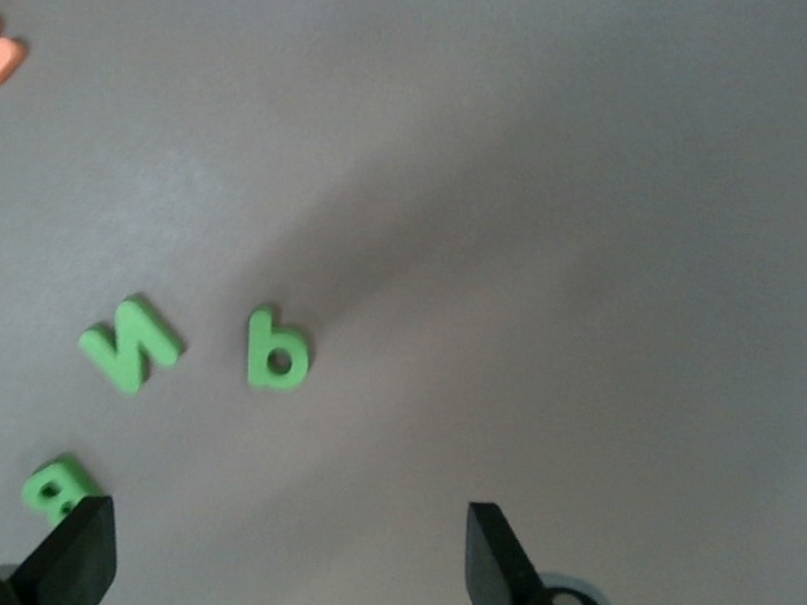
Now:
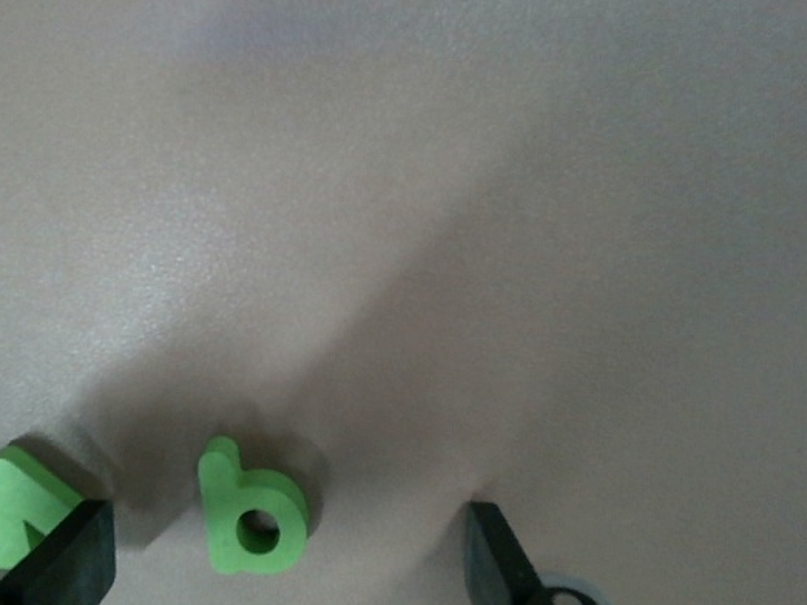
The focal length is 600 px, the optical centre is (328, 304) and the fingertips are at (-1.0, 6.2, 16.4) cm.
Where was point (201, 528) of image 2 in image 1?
[242, 359]
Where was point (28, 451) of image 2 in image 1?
[141, 301]
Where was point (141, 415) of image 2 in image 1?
[214, 289]
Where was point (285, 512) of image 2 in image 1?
[297, 350]
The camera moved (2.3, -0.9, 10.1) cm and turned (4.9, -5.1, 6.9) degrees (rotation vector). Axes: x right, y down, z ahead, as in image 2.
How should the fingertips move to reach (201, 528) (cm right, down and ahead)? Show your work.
In image 1: (242, 359)
Lens distortion: small
Corrected for the turn = (242, 359) rotated by (-4.9, 5.1, -6.9) degrees = (305, 417)
Disparity in y = 417 − 528 = -111 px
Pixels from centre = 417 − 304 = 113 px
Depth = (focal length × move down − pixels from centre × move ahead) / disparity = (600 × (-0.9) − 113 × 10.1) / (-111) = (-540 − 1141.3) / (-111) = -1681.3 / (-111) = 15.1 cm
Right of the camera = (x − centre x) × depth / focal length = (201 − 328) × 15.1 / 600 = -3.2 cm
Down from the camera = (y − centre y) × depth / focal length = (528 − 304) × 15.1 / 600 = 5.6 cm
From the fingertips = (right, down, depth) − fingertips = (-3.2, 5.6, 15.1) − (-1.0, 6.2, 16.4) = (-2.2, -0.6, -1.3) cm
If I closed now, would that point be between the fingertips? maybe
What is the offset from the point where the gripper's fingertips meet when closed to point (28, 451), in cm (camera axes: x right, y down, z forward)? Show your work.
In image 1: (141, 301)
Lens distortion: small
Corrected for the turn = (141, 301) rotated by (-4.9, 5.1, -6.9) degrees = (201, 371)
Disparity in x = 201 − 28 = 173 px
Pixels from centre = 201 − 328 = -127 px
Depth = (focal length × move right − pixels from centre × move ahead) / disparity = (600 × 2.3 − (-127) × 10.1) / 173 = (1380 − (-1282.7)) / 173 = 2662.7 / 173 = 15.4 cm
Right of the camera = (x − centre x) × depth / focal length = (28 − 328) × 15.4 / 600 = -7.7 cm
Down from the camera = (y − centre y) × depth / focal length = (451 − 304) × 15.4 / 600 = 3.8 cm
From the fingertips = (right, down, depth) − fingertips = (-7.7, 3.8, 15.4) − (-1.0, 6.2, 16.4) = (-6.7, -2.4, -1.0) cm
If I closed now, would that point be between the fingertips? no
